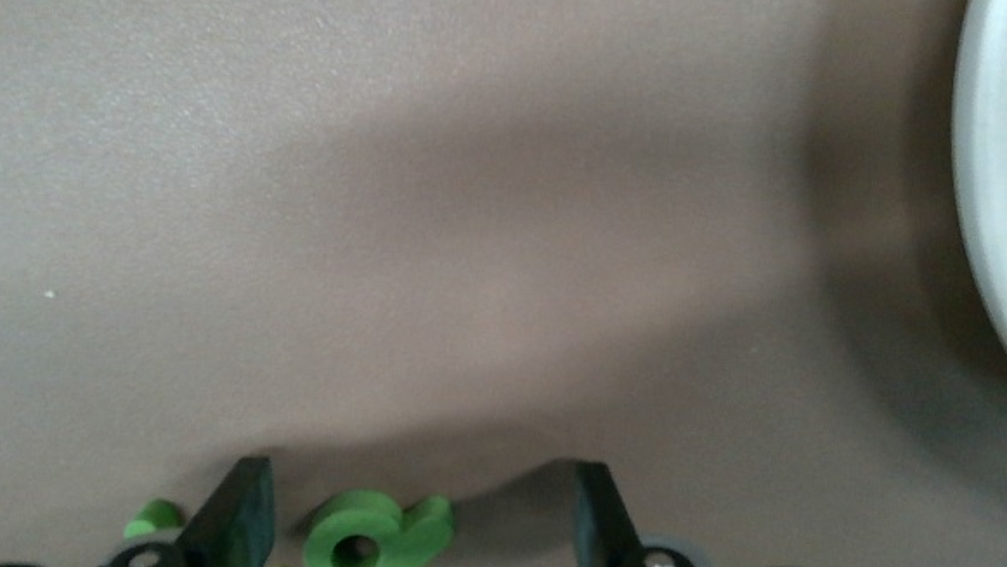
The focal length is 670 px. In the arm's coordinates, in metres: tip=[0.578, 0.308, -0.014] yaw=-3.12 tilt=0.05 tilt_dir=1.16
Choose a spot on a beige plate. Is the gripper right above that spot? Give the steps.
Beige plate: pixel (995, 139)
Where the gripper would land: (428, 489)
Gap right in the image ≈ 0.101 m
Gap up in the image ≈ 0.084 m
Image right, in the arm's axes = (cos(yaw), sin(yaw)) = (cos(-3.12), sin(-3.12)) = (-1.000, -0.022)
Image up, in the arm's axes = (-sin(yaw), cos(yaw)) = (0.022, -1.000)
Move = gap right * image right + gap up * image up = 0.101 * (-1.000, -0.022) + 0.084 * (0.022, -1.000) = (-0.099, -0.086) m
Target = tip + move = (0.578, 0.308) + (-0.099, -0.086) = (0.479, 0.222) m
Distance to move = sqrt((-0.099)^2 + (-0.086)^2) = 0.131 m
Lined up (within 0.02 m)? 0.131 >= 0.02, so no
